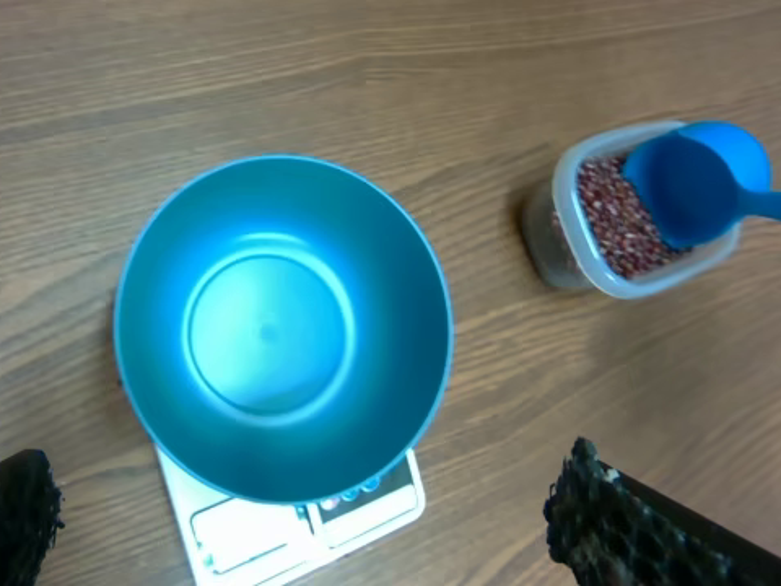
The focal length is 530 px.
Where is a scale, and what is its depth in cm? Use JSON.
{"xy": [254, 544], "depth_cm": 31.2}
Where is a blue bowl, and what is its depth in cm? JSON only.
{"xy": [283, 306], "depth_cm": 31.8}
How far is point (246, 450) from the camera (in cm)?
28.4
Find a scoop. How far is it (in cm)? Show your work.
Pixel: (695, 170)
Opposite edges: (722, 123), (733, 225)
Size in the image = √((733 - 722)² + (225 - 123)²) = 103 px
Physical size ≈ 7.1 cm
Distance from the camera = focal length · physical size / size in the image = 530 · 7.1 / 103 = 36.5 cm
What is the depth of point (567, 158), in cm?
37.0
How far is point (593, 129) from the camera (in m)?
0.479
